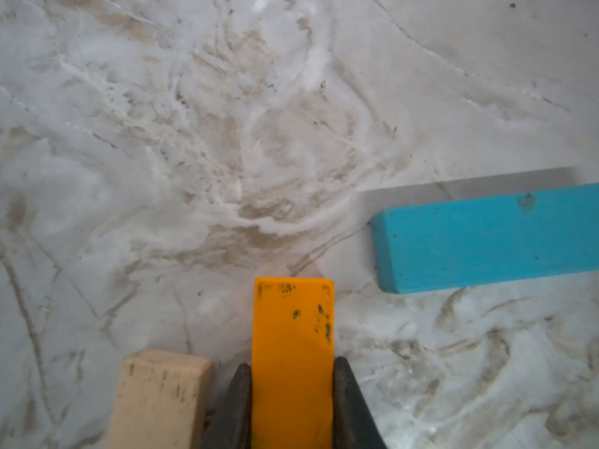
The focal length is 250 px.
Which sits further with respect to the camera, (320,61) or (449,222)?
(320,61)

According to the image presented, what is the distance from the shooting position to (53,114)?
0.360 feet

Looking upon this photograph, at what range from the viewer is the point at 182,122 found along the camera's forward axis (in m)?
0.11

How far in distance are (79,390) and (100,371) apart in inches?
0.40

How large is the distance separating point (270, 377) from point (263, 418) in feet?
0.04

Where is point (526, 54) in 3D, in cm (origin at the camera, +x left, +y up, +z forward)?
(-10.3, 7.3, 12.8)

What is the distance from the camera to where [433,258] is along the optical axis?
94mm

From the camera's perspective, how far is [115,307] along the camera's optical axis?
9.7 cm

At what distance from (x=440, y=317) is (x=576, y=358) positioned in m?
0.05

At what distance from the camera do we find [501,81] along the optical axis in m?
0.12

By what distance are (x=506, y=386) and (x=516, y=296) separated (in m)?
0.03

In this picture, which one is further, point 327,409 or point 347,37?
point 347,37

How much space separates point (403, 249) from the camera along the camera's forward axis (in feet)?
0.31

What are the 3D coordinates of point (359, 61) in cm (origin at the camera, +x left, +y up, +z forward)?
(-2.7, 7.1, 12.3)

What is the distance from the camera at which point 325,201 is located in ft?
0.36

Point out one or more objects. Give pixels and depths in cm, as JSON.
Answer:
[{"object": "orange block", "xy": [291, 321], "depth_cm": 8.6}, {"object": "counter", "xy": [118, 156], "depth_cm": 10.8}]

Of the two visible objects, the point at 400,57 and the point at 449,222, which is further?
the point at 400,57

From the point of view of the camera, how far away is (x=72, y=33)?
0.384 feet
